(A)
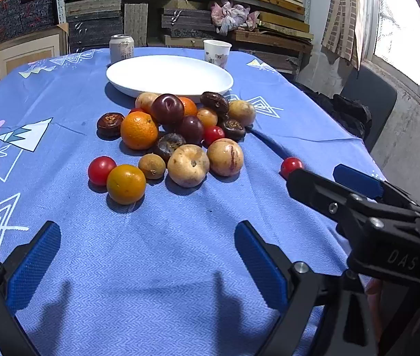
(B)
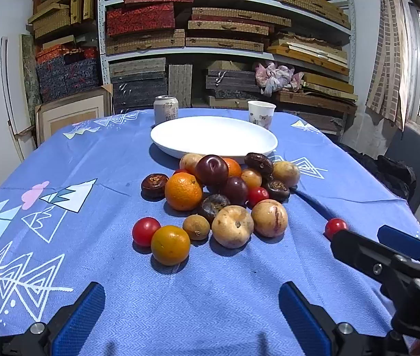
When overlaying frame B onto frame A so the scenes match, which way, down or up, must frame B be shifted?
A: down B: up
B: up
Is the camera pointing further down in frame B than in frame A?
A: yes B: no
B: no
